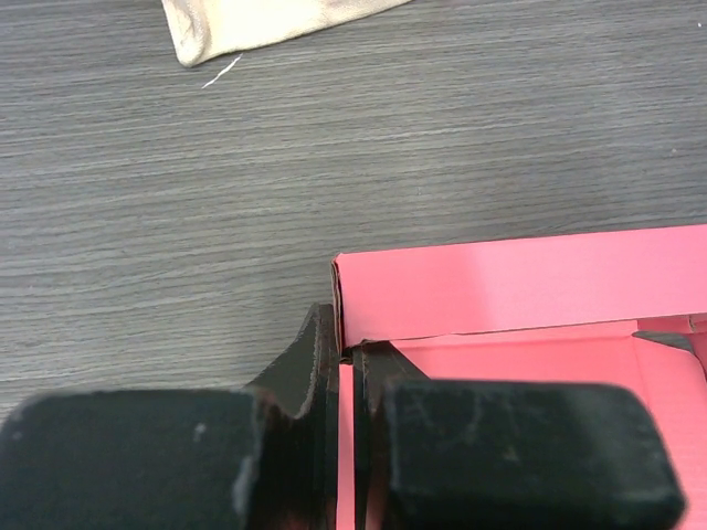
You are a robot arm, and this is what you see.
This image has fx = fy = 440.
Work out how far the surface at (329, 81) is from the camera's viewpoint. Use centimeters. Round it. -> 21 centimeters
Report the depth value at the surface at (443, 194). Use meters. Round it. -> 0.20 meters
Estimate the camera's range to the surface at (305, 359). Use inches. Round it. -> 4 inches
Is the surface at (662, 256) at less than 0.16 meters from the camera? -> Yes
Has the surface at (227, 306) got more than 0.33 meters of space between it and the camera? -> No
